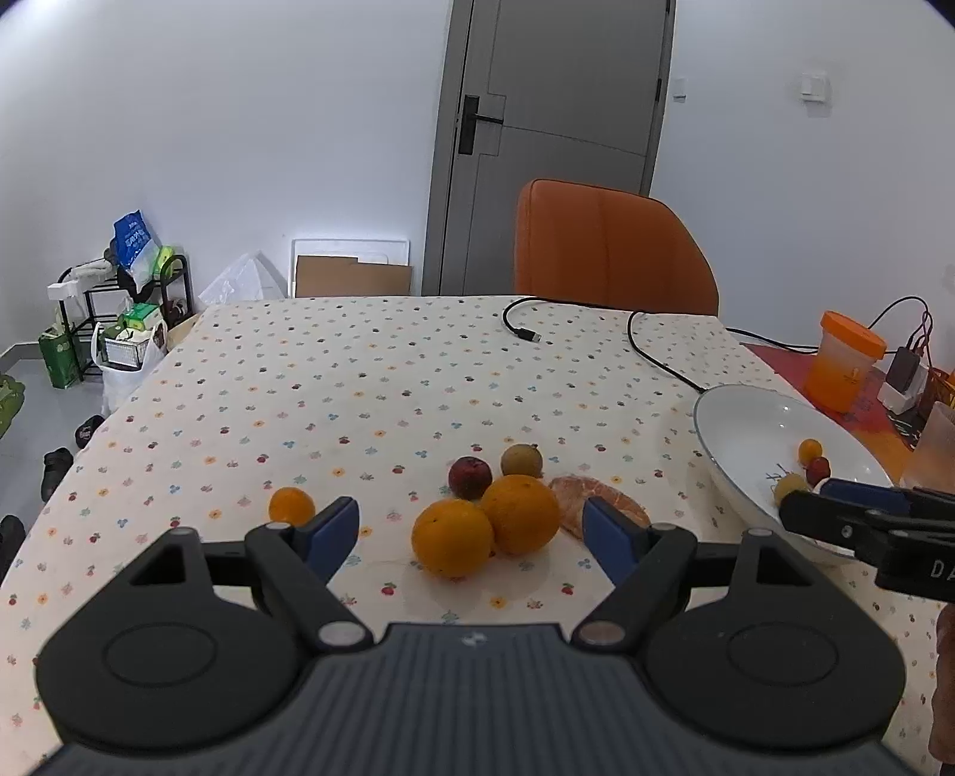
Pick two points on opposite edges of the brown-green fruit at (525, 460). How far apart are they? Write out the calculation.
Actual size: about 2.6 cm
Opposite edges: (501, 458), (543, 462)
Apparent size = sqrt((543 - 501)^2 + (462 - 458)^2) = 42 px
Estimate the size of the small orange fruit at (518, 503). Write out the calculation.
Actual size: about 4.2 cm
Opposite edges: (507, 475), (537, 549)
Apparent size = sqrt((537 - 507)^2 + (549 - 475)^2) = 80 px
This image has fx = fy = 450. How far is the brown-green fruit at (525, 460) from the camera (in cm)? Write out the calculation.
Distance = focal length * actual size / apparent size = 450 * 2.6 / 42 = 27.9 cm
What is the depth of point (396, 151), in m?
1.445
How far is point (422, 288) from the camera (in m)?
1.733
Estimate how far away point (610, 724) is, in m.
0.041
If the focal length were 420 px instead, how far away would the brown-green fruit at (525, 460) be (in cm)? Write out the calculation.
Distance = focal length * actual size / apparent size = 420 * 2.6 / 42 = 26.0 cm
